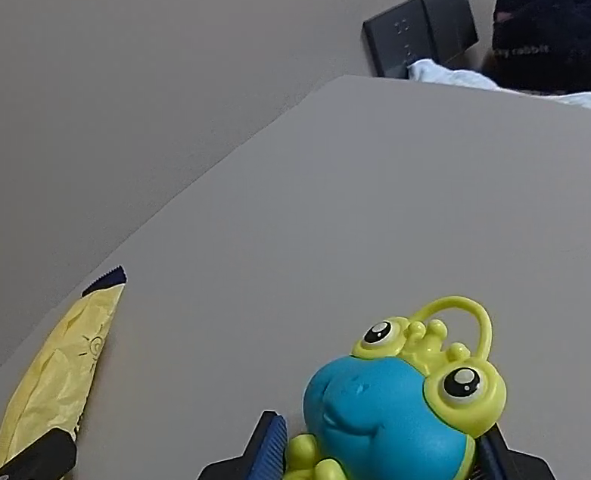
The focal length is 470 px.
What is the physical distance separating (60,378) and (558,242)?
22.9 cm

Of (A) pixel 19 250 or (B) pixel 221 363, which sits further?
(A) pixel 19 250

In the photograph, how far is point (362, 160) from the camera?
0.287 meters

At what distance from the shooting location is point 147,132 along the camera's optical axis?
0.317 meters

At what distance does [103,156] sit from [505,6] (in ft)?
1.411

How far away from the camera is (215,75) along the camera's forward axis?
0.336m

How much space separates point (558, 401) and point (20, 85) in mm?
326

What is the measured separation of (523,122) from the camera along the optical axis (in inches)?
10.21

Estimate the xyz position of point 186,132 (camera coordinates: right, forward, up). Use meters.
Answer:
(-0.083, 0.337, 0.081)

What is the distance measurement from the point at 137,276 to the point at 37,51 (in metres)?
0.163

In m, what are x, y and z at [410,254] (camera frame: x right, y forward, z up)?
(0.053, 0.210, -0.006)

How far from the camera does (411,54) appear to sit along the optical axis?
0.447 meters

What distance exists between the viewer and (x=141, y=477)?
0.173 metres

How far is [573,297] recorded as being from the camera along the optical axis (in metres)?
0.158

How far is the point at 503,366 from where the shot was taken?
0.150 metres

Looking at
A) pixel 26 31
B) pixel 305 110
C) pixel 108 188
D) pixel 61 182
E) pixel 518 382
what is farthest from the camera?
pixel 305 110

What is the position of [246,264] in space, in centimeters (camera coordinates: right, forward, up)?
(-2.7, 25.1, -1.3)

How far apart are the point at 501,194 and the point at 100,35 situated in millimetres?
266

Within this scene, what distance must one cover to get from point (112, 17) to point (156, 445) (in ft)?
0.853

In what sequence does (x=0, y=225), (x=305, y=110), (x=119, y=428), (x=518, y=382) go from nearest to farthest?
(x=518, y=382) → (x=119, y=428) → (x=0, y=225) → (x=305, y=110)

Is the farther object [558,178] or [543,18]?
[543,18]

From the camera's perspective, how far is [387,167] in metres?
0.270
